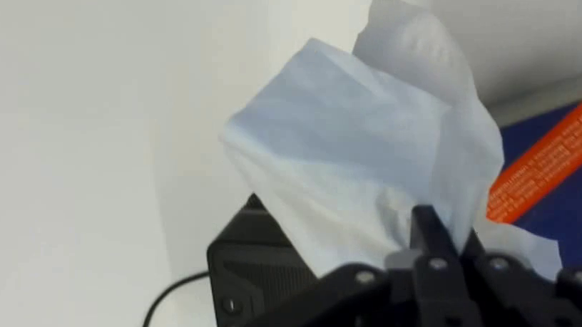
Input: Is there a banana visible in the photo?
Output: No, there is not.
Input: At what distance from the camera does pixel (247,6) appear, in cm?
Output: 32.1 centimeters
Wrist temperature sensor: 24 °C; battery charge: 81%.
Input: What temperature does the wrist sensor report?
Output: The wrist sensor reports a temperature of 24 °C.
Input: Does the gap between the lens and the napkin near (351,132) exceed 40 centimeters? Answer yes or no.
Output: no
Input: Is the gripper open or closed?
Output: The gripper appears to be closed.
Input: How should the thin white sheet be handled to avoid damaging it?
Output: Grip it gently to avoid tearing.
